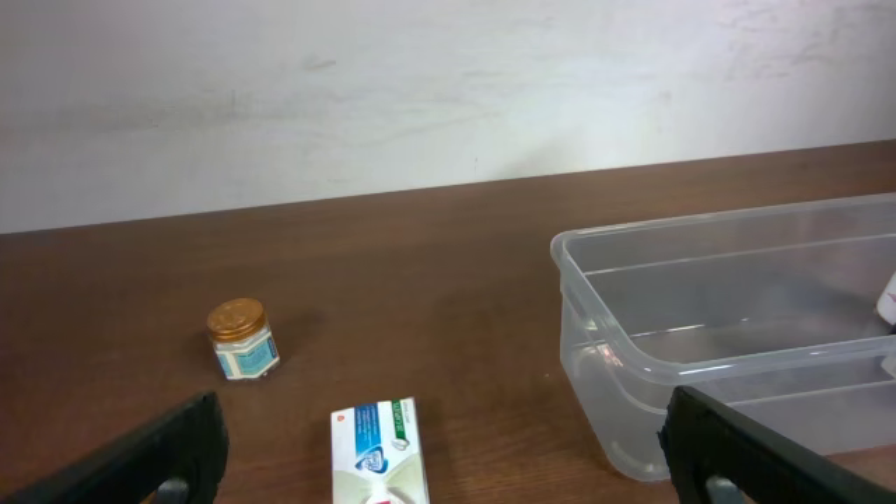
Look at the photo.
**Question:** In the real world, how long is the gold-lidded jar? Roughly is fine. Use a full sentence.
**Answer:** Judging from the image, the gold-lidded jar is about 0.06 m long.

**Question:** I'd like the distance from the camera to the gold-lidded jar. Roughly is fine. Use a full sentence.
**Answer:** The distance from the camera to the gold-lidded jar is 0.31 m.

